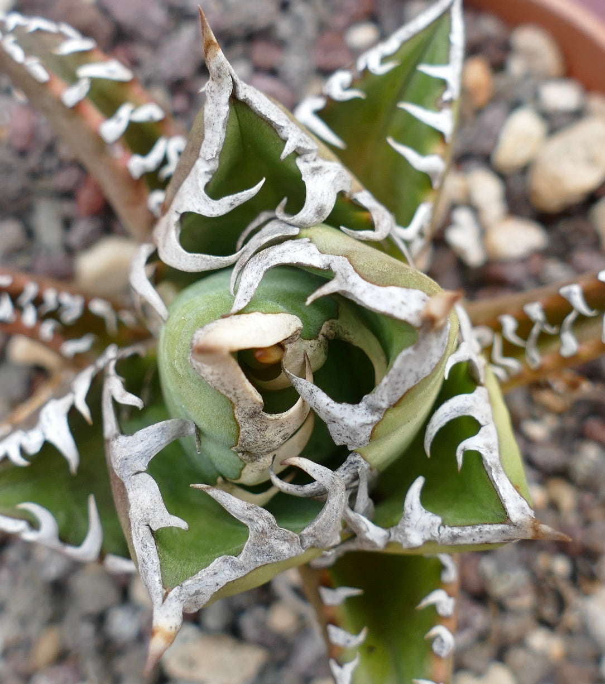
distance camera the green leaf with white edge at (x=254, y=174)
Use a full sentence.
The green leaf with white edge at (x=254, y=174) has a depth from the camera of 5.3 inches.
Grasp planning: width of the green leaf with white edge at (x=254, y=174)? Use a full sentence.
The span of the green leaf with white edge at (x=254, y=174) from edge to edge is 1.1 inches.
